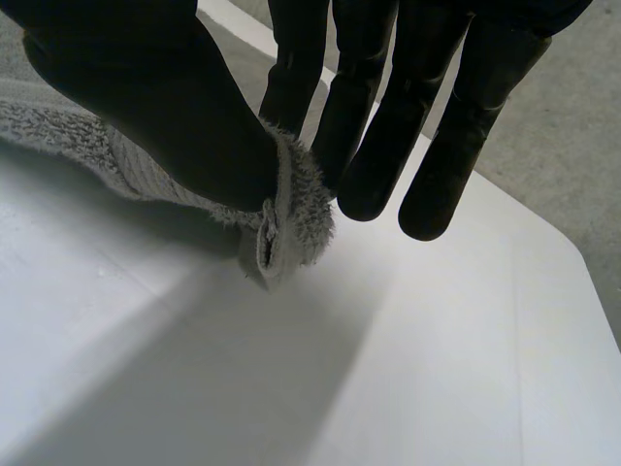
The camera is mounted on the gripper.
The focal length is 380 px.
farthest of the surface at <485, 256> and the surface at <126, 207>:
the surface at <485, 256>
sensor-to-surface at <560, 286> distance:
41.0 centimeters
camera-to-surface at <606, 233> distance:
55.6 centimeters
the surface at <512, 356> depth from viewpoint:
26.6 centimeters
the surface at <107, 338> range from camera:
14.4 centimeters
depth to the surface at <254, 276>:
19.7 centimeters
